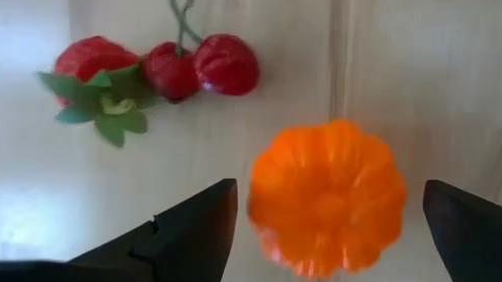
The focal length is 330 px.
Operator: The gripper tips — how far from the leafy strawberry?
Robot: The leafy strawberry is 95 millimeters away.
